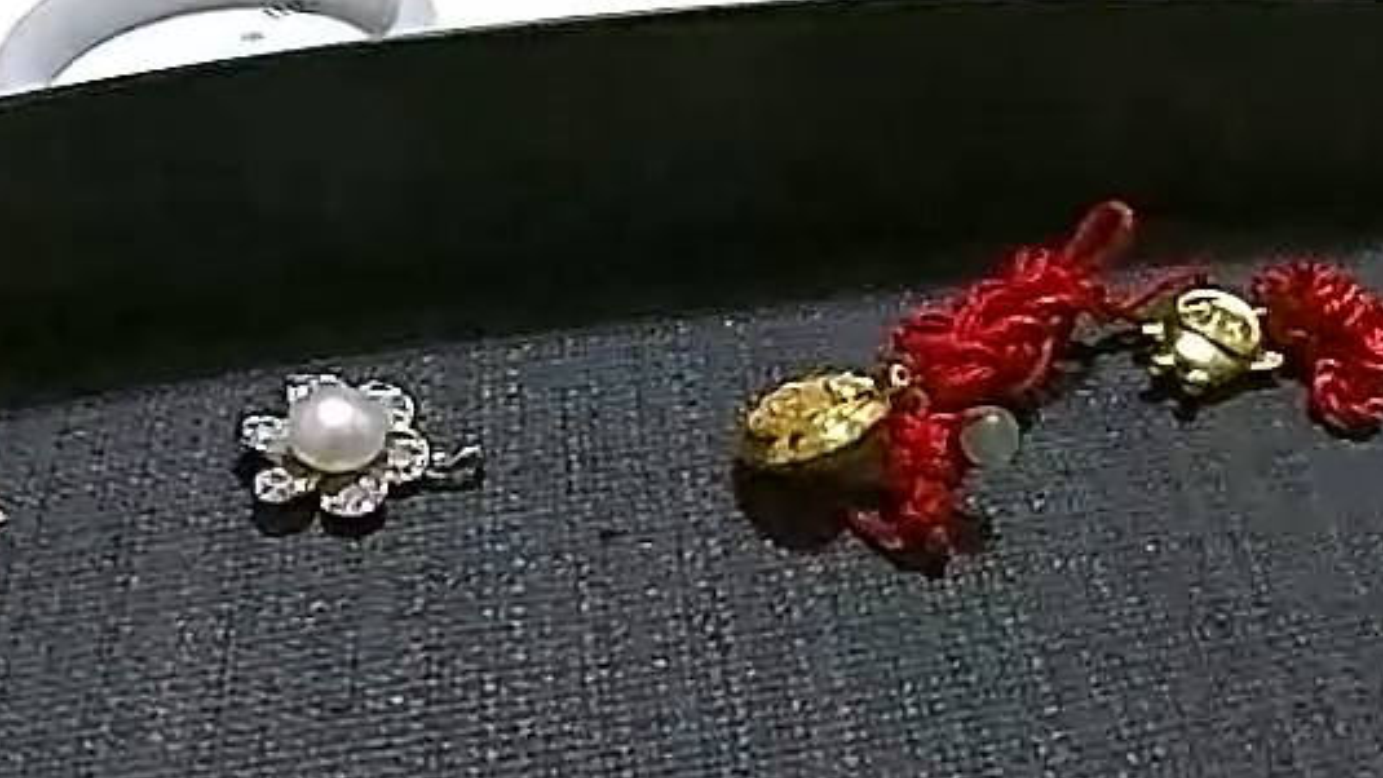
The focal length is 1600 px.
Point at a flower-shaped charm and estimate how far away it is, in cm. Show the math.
Pixel: (352, 443)
Endpoints: (242, 434), (477, 469)
Size in the image = √((477 − 242)² + (469 − 434)²) = 238 px
Real size ≈ 2.6 cm
Distance from the camera = focal length × real size ÷ size in the image = 1600 × 2.6 ÷ 238 = 17.5 cm
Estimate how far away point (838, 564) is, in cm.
16.3
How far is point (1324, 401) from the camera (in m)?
0.178
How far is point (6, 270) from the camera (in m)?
0.176
